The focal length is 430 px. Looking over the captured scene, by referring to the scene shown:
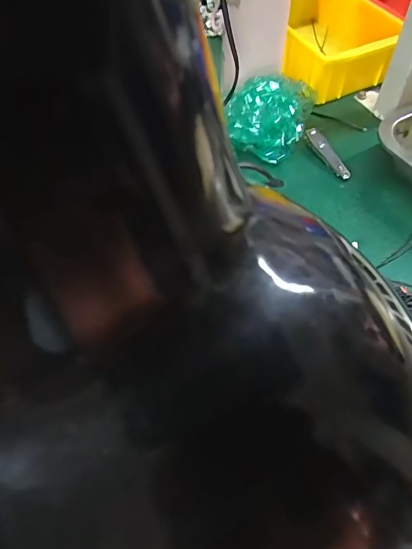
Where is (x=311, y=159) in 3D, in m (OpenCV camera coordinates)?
(0.116, -0.126, 0.468)

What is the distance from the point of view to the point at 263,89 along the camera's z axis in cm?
41.8

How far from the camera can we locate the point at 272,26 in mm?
436

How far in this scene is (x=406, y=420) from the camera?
0.280ft

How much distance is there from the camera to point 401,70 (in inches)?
17.65

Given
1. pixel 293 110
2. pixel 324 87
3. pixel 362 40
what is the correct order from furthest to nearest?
pixel 362 40
pixel 324 87
pixel 293 110

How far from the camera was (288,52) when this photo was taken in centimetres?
51.8

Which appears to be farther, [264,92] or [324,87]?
[324,87]

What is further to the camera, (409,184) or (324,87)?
(324,87)

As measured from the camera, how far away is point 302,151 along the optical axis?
1.555 ft

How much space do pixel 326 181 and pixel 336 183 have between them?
1.0 centimetres

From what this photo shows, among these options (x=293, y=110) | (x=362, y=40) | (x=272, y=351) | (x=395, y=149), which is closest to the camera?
(x=272, y=351)

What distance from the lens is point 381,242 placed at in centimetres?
40.4

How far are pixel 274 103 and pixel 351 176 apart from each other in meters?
0.111

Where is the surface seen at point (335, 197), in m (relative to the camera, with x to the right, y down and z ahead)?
(0.131, -0.079, 0.434)

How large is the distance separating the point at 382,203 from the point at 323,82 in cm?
16.8

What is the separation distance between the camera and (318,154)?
0.464 metres

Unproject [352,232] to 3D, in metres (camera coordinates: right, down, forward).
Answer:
(0.142, -0.041, 0.415)

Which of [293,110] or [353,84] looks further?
[353,84]

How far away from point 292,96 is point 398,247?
0.185m

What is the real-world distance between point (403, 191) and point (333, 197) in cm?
7.1

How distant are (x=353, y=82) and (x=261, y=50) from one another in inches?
6.91

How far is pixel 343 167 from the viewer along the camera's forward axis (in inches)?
17.53
